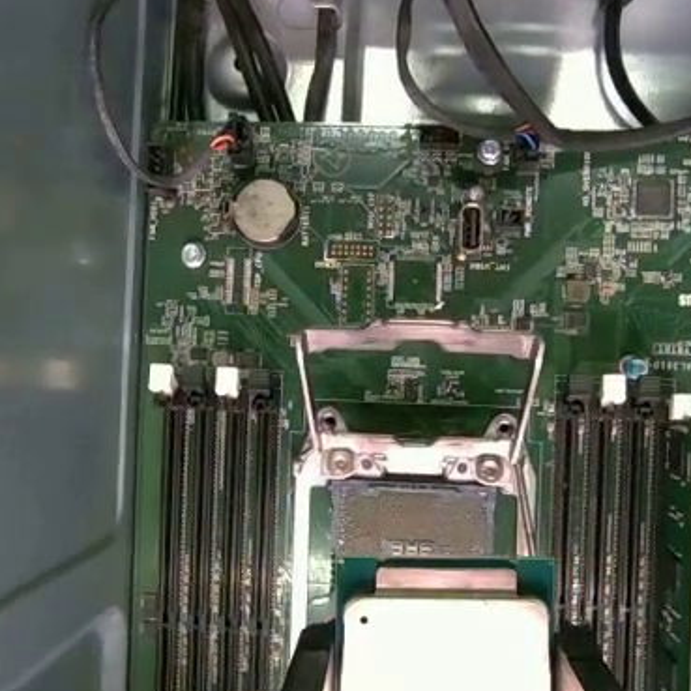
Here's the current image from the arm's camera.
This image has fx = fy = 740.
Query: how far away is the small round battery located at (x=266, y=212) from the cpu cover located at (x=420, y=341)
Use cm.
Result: 6.4 centimetres.
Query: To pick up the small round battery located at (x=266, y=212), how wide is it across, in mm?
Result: 19 millimetres.
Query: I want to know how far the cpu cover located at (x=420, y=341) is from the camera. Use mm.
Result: 235 millimetres.
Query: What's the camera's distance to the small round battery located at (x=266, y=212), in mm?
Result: 236 millimetres.
